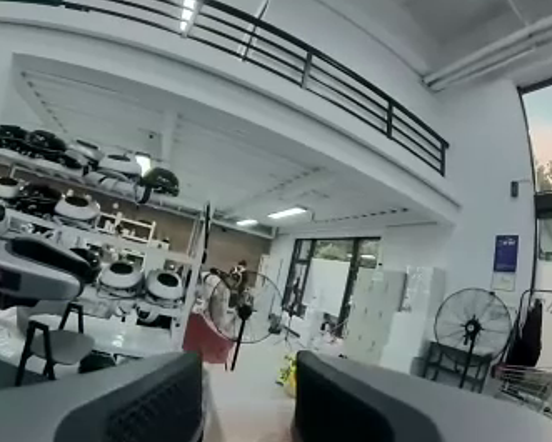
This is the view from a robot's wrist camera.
How much extra distance from the camera does pixel (x=467, y=351) have compared with pixel (x=276, y=431)? Reply in plain English.
Answer:
The depth of pixel (x=467, y=351) exceeds that of pixel (x=276, y=431) by 1.89m.
How much extra distance from the camera does pixel (x=229, y=326) have compared with pixel (x=197, y=261)? Reply in plain English.
Answer:
The depth of pixel (x=229, y=326) exceeds that of pixel (x=197, y=261) by 0.70m.
How much extra distance from the camera does pixel (x=265, y=362) have compared with pixel (x=472, y=207)? Reply in plain English.
Answer:
The depth of pixel (x=265, y=362) exceeds that of pixel (x=472, y=207) by 0.63m.
distance from pixel (x=386, y=75) to pixel (x=472, y=207)? Reply in plain English.
Answer:
From pixel (x=386, y=75) to pixel (x=472, y=207) it is 2.29m.
